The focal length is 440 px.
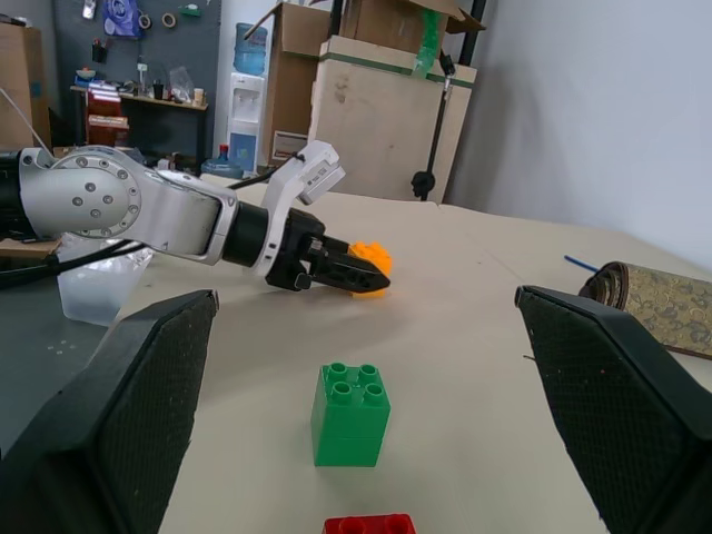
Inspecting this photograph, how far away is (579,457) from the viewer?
0.08 meters

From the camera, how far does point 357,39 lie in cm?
111.8

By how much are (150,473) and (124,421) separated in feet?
0.04

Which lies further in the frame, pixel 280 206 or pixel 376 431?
pixel 280 206

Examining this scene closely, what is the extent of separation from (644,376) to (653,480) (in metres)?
0.01

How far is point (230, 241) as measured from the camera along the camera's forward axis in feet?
1.05

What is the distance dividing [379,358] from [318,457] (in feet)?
0.35

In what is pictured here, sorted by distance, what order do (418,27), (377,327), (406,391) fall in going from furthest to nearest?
(418,27), (377,327), (406,391)

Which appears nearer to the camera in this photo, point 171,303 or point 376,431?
point 171,303

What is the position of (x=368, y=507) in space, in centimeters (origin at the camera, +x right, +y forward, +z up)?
(0.8, 19.6, -10.9)

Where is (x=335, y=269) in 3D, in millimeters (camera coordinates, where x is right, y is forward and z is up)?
(-12, 350, -3)

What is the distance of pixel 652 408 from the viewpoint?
0.06m

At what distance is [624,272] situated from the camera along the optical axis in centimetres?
41.4

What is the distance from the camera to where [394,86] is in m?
1.17

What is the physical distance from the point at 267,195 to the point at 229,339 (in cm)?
12.1

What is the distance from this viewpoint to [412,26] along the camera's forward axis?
113.3 cm

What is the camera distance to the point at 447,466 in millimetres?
225

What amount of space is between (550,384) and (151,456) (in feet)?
0.25

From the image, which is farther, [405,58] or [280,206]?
[405,58]

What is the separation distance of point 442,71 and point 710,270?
79.0 centimetres

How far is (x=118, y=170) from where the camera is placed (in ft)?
0.90

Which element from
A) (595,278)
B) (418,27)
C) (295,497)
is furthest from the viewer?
(418,27)

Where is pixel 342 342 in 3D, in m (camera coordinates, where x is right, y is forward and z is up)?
(-0.006, 0.319, -0.055)
